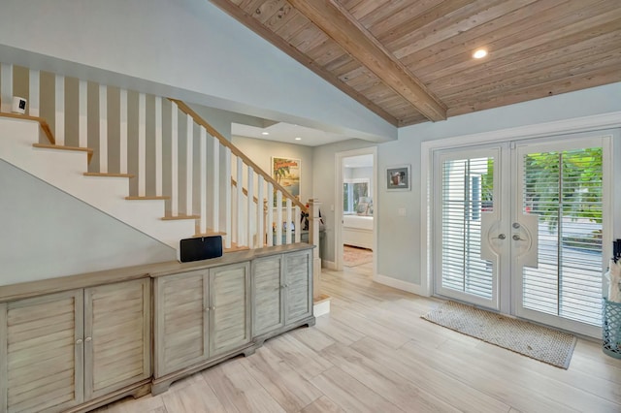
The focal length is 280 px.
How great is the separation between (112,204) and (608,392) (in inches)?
146

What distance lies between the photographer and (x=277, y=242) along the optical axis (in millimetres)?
2951

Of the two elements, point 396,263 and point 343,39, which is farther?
point 396,263

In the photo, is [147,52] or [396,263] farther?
[396,263]

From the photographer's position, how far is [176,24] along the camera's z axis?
6.72ft

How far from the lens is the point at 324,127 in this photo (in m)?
3.08

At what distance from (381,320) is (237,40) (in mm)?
3094

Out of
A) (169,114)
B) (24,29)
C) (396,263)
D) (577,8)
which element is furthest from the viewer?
(396,263)

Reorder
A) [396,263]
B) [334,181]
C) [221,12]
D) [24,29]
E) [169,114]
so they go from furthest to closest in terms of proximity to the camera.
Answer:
[334,181] → [396,263] → [169,114] → [221,12] → [24,29]

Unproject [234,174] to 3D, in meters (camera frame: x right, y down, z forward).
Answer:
(-1.08, -0.46, 3.93)

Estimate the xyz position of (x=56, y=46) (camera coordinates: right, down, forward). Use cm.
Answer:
(-148, -94, 162)

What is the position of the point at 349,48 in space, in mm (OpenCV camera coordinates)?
(323, -1295, 2271)

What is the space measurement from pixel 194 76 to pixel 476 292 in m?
3.72

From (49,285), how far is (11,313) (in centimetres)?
19

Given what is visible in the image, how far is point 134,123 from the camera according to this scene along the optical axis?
2.85m

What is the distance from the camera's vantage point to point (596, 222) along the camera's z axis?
8.29ft

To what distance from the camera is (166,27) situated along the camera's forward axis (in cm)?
201

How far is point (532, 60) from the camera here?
7.70 ft

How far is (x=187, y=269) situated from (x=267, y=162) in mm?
3226

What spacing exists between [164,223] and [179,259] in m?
0.32

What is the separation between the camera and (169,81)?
6.51ft

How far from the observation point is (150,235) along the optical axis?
212 centimetres

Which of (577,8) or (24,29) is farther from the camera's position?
(577,8)
